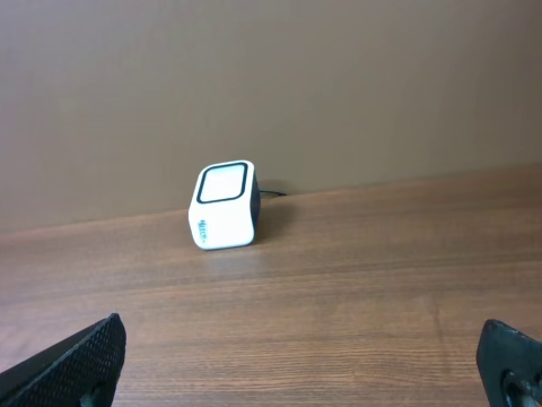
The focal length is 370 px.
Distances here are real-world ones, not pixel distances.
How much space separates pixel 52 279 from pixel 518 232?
630mm

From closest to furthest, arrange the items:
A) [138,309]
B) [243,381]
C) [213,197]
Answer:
[243,381] < [138,309] < [213,197]

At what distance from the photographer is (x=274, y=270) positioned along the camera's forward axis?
17.66 inches

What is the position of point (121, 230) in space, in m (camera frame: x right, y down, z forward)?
(-0.261, 0.047, 0.667)

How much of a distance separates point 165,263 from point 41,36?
0.407 metres

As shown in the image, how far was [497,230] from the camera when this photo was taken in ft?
1.369

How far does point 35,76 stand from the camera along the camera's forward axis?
0.626m

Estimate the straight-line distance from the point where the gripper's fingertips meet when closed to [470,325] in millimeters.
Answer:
279

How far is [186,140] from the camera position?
2.075ft

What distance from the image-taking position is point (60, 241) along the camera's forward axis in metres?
0.679

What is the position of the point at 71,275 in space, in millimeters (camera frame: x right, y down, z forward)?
(-287, 104, 555)

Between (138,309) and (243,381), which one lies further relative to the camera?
(138,309)

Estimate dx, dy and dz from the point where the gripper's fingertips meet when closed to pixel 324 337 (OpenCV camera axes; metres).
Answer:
(0.042, 0.089, 0.240)

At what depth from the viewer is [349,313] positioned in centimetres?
35.4

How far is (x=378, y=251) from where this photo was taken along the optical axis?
0.435 meters

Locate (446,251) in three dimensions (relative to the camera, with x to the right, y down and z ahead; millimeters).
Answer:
(202, 55, 405)

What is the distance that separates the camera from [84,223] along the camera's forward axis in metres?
0.735

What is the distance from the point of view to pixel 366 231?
1.579 feet

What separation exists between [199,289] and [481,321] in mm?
305

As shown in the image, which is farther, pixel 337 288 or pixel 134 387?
pixel 337 288

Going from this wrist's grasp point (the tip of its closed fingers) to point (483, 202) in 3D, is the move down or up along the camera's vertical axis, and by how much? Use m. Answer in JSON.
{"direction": "up", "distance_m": 0.035}

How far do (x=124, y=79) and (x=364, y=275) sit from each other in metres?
0.480

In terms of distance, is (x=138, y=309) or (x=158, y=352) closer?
(x=158, y=352)

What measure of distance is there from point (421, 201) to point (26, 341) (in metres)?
0.528

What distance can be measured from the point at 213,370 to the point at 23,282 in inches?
15.62

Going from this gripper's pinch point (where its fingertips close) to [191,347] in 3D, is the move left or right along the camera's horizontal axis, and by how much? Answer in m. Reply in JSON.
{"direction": "left", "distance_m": 0.085}

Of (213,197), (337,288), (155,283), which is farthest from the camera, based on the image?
(213,197)
